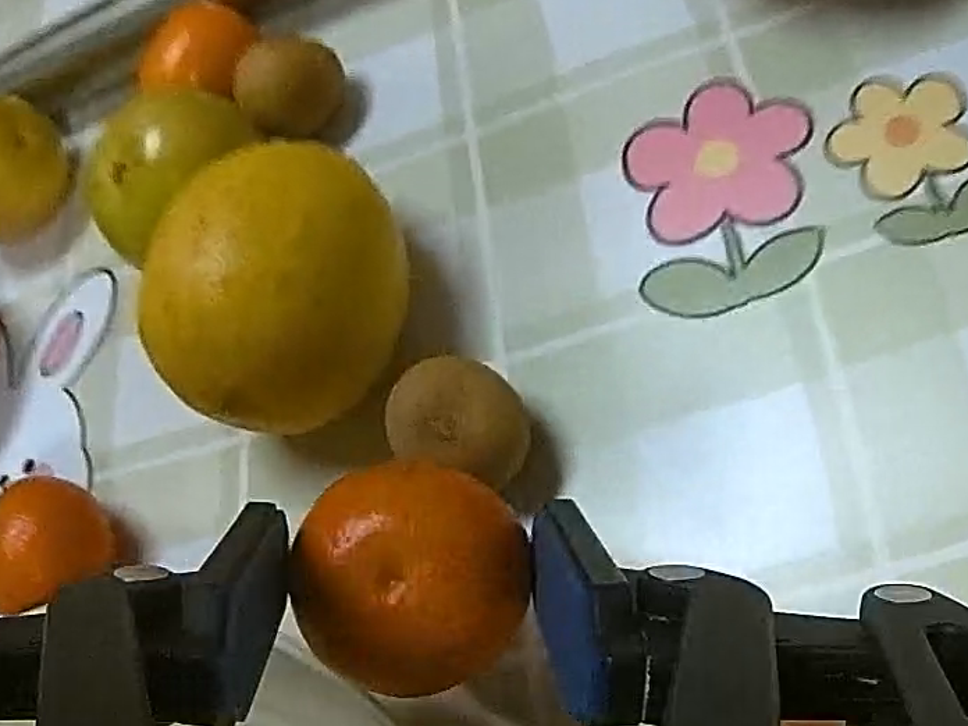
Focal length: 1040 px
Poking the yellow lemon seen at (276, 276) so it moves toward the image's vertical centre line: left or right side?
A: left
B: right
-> A
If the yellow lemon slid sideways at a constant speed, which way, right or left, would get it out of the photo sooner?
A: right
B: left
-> B
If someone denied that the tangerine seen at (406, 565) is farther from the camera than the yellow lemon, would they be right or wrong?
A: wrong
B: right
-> B
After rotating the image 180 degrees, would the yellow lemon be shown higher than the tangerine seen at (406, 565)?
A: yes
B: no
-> B
